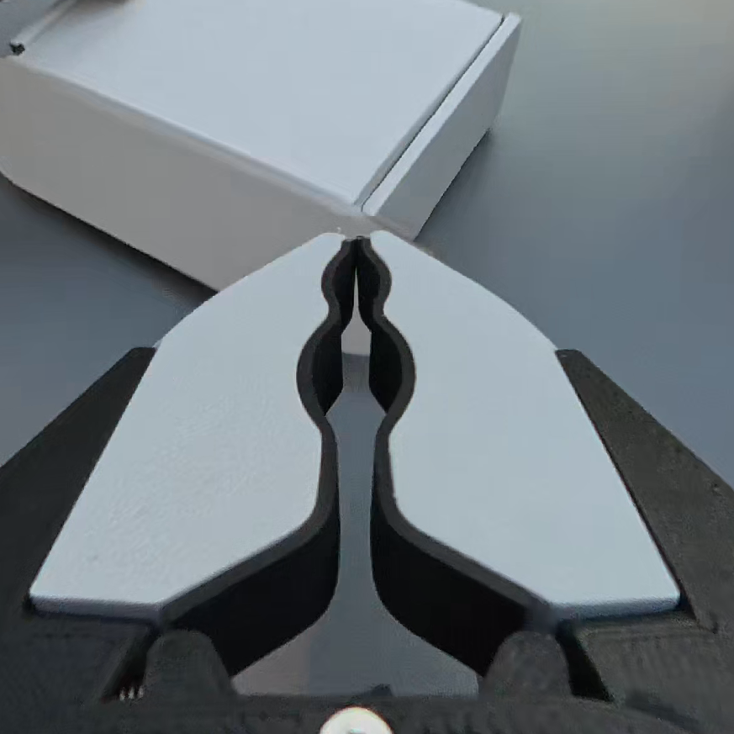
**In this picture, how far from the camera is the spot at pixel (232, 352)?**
9.6 cm.

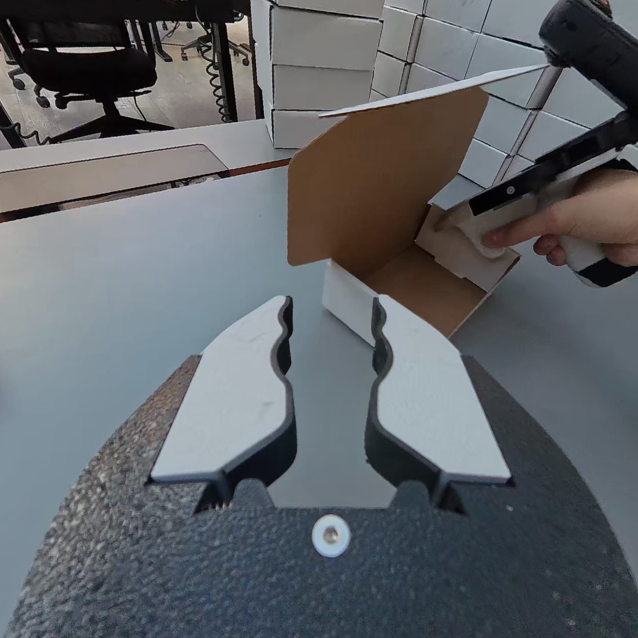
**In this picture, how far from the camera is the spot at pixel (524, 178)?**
22.2 cm.

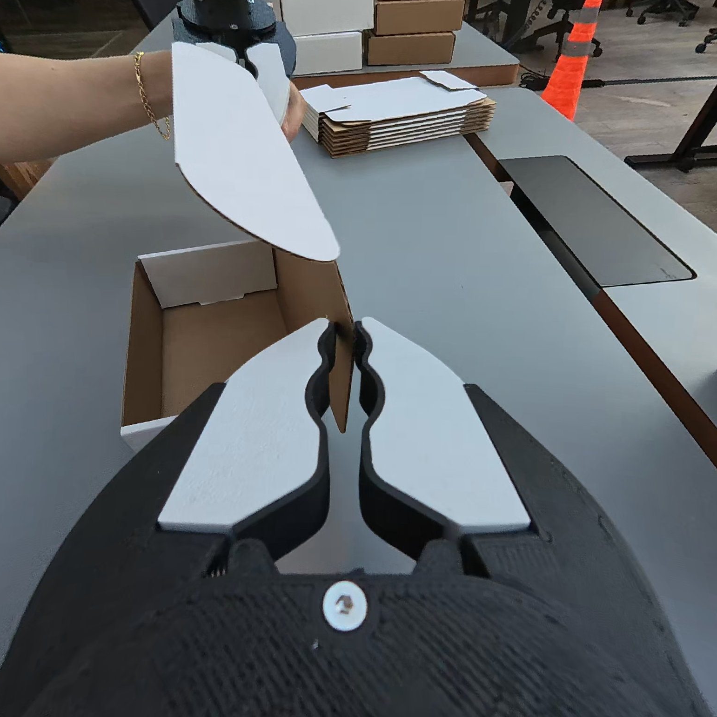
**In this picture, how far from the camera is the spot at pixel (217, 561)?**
6.1 cm.

